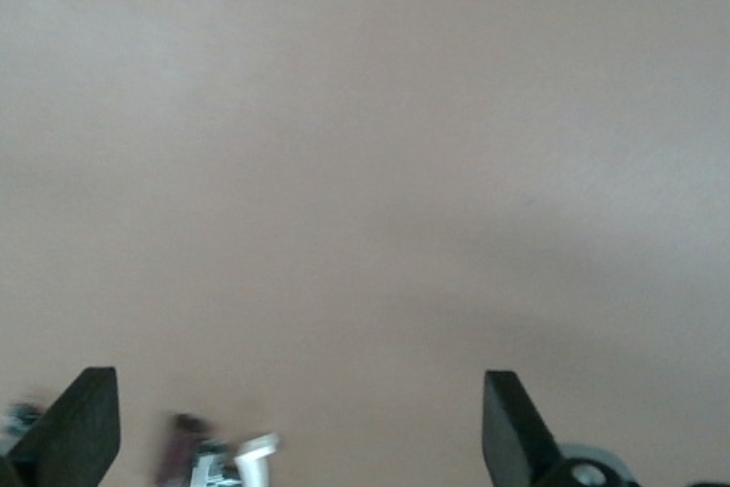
The lateral offset of the button seen at (207,470) from the gripper fingertips is 10.4 cm left.
The remaining forward travel before the fingers are even with the button seen at (207,470) is 34.8 cm.
In the tool frame, the up-or-down offset from the tool line to the button seen at (207,470) is 22.7 cm down.
